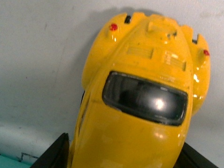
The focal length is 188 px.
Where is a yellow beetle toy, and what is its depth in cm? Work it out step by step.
Pixel: (135, 121)
Edge pixels: (83, 94), (188, 127)
Size in the image = sqrt((188 - 83)**2 + (127 - 94)**2) = 110 px
Real size ~ 4.1 cm
Depth = focal length * real size / size in the image = 188 * 4.1 / 110 = 7.0 cm
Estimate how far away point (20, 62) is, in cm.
9.6
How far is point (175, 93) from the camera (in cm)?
6.5
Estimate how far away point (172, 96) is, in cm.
6.5
